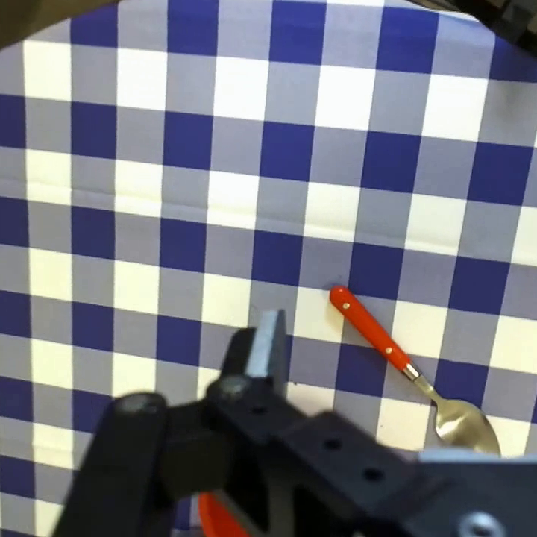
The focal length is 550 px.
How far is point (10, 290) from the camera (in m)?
0.495
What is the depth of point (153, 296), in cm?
47.4
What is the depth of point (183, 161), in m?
0.442
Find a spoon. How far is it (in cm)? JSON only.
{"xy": [464, 429], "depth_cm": 45.3}
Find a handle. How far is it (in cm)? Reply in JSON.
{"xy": [344, 300], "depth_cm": 43.7}
